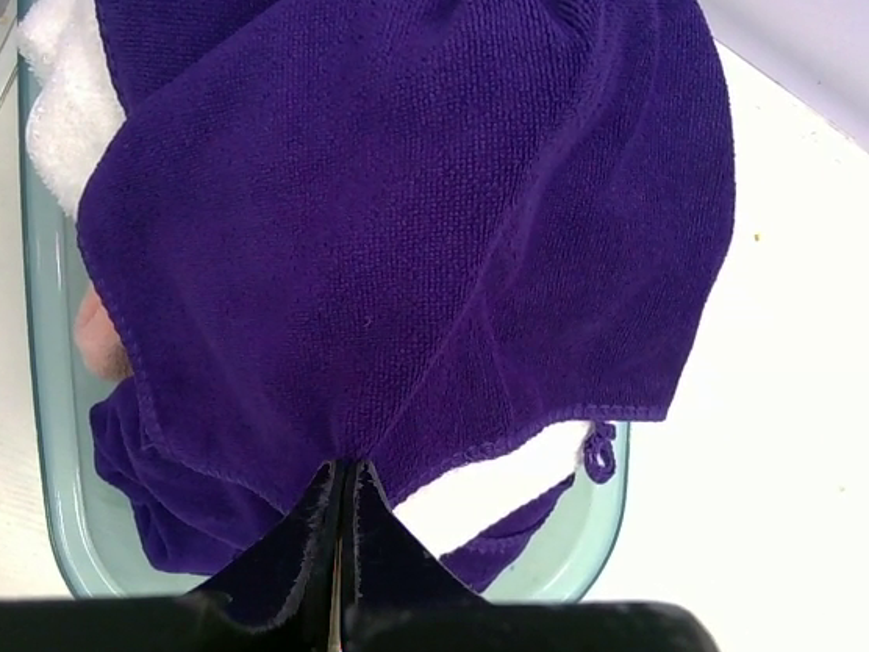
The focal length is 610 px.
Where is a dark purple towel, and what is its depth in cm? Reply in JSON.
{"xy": [407, 227], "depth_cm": 13.6}
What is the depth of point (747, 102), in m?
0.38
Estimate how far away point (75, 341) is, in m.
0.23
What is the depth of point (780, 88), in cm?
38.3
